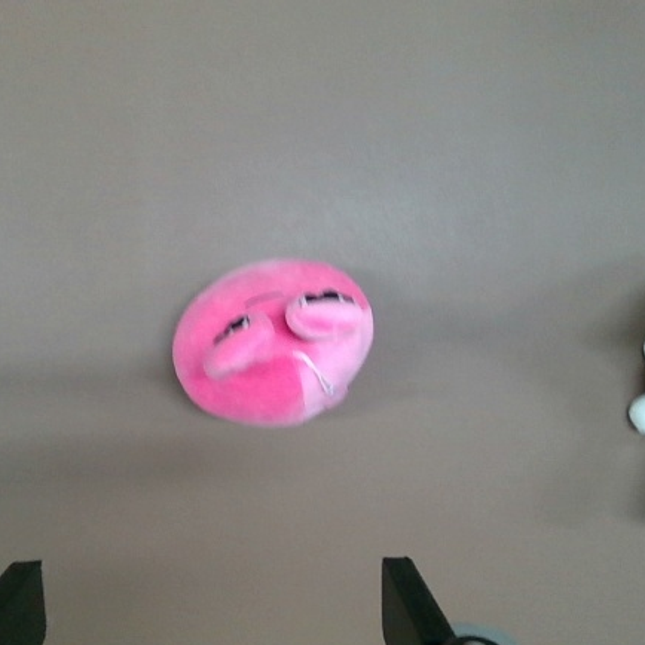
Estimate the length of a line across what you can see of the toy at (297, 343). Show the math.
Real size ≈ 19.1 cm
Endpoints: (174, 343), (370, 343)
Apparent size = 370 - 174 = 196 px
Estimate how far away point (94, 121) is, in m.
0.591
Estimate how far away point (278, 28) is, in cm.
57.6
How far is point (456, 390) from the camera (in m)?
0.620
